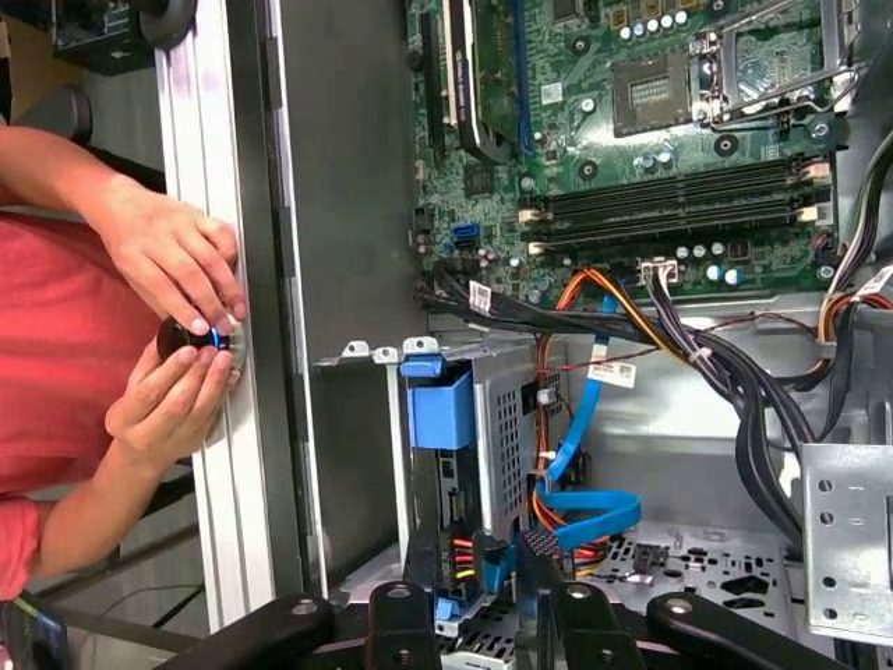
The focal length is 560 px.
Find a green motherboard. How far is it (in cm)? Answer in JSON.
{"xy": [578, 138], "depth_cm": 33.8}
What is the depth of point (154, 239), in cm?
47.5
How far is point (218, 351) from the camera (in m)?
0.482
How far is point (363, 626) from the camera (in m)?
0.108
